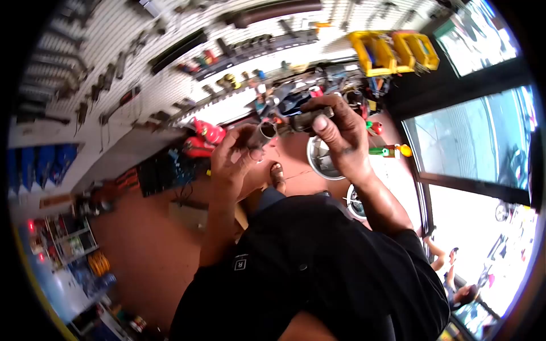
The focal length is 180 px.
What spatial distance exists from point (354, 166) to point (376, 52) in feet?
1.90

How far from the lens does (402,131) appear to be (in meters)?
1.25

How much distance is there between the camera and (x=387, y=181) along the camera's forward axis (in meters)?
1.35

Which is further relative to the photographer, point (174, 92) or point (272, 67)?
point (272, 67)

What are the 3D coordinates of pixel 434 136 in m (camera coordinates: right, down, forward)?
(1.546, -0.321, 1.148)

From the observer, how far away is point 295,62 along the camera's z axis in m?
0.63

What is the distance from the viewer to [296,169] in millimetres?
1312

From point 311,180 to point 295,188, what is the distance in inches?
5.43

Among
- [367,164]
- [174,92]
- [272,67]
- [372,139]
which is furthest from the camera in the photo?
[372,139]

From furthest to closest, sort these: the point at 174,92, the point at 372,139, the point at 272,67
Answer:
the point at 372,139
the point at 272,67
the point at 174,92

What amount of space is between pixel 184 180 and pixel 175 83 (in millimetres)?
791

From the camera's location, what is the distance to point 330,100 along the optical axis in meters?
0.19

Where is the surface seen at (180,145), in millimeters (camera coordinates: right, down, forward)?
(-643, -163, 1055)

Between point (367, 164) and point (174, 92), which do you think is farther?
point (174, 92)

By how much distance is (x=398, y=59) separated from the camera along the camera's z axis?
47.2cm

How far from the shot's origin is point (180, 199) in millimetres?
1079

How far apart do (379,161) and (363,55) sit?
1.16 metres

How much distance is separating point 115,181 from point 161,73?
145.2 cm

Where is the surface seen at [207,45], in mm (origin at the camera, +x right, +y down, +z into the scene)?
(-189, -345, 368)

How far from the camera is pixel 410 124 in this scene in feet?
3.86

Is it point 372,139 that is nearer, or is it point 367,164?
point 367,164

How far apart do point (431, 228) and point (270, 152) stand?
6.312 ft

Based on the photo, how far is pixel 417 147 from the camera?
47.22 inches
